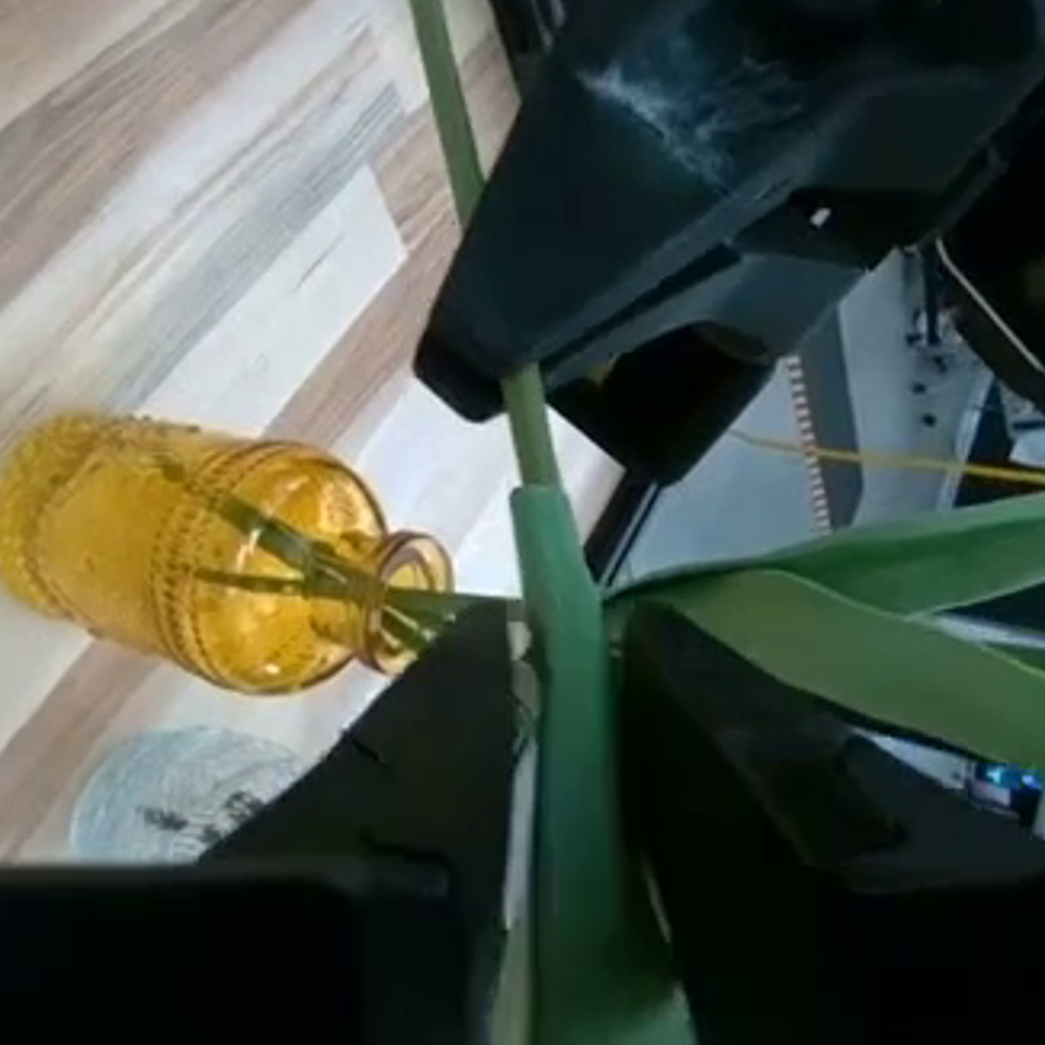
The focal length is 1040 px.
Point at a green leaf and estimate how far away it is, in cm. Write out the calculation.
Pixel: (863, 658)
Opposite edges: (945, 739), (986, 649)
Span in pixels = sqrt((986 - 945)^2 + (739 - 649)^2) = 99 px
Real span ≈ 1.3 cm
Distance from the camera = focal length * real span / span in pixels = 1040 * 1.3 / 99 = 13.7 cm
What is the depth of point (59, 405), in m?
0.303
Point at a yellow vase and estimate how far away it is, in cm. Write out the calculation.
Pixel: (139, 514)
Opposite edges: (171, 658), (260, 445)
Span in pixels = sqrt((260 - 171)^2 + (658 - 445)^2) = 231 px
Real span ≈ 5.6 cm
Distance from the camera = focal length * real span / span in pixels = 1040 * 5.6 / 231 = 25.2 cm
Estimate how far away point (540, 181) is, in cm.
12.3
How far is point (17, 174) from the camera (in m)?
0.282
